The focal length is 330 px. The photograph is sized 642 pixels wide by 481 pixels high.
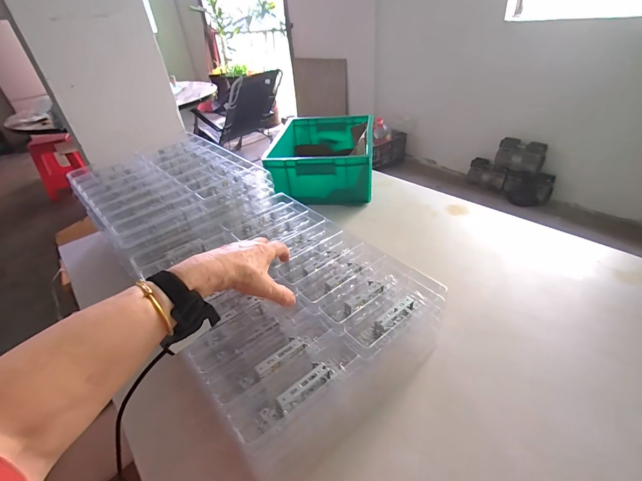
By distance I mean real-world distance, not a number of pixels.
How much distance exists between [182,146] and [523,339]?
0.979m

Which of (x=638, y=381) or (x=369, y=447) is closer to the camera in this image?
(x=369, y=447)

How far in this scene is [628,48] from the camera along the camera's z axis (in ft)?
5.909

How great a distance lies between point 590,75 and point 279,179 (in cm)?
223.0

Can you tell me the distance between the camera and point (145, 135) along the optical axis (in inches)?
76.80

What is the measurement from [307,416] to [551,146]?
103.39 inches

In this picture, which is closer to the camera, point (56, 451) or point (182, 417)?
point (56, 451)

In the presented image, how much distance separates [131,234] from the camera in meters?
0.616

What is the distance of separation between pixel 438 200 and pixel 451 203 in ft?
0.111

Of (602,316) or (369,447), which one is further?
(602,316)

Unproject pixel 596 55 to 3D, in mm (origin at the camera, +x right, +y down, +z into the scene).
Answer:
(1647, -1106, 1950)

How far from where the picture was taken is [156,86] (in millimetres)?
1895

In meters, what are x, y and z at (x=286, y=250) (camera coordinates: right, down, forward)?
(-0.054, 0.016, 0.510)

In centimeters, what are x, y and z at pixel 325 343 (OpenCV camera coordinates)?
(0.6, 13.9, 44.1)

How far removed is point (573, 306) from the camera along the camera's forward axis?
0.600 meters

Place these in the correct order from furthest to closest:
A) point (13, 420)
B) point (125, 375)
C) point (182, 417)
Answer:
1. point (182, 417)
2. point (125, 375)
3. point (13, 420)

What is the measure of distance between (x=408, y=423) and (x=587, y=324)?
0.374 m

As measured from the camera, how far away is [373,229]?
85.8 cm

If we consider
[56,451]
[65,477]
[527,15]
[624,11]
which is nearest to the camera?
[56,451]

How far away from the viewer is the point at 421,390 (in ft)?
1.645

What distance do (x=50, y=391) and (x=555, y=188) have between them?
2.837 m

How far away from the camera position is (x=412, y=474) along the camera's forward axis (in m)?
0.412

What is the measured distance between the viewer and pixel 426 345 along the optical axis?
1.746ft
